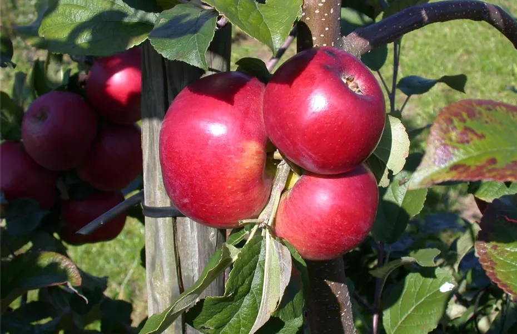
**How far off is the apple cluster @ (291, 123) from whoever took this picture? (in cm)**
43 centimeters

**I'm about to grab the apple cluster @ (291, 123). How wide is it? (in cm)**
11 centimeters

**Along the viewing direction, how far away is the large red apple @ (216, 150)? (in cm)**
44 centimeters

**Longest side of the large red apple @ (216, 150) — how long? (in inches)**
3 inches

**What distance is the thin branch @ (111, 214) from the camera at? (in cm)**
55 centimeters

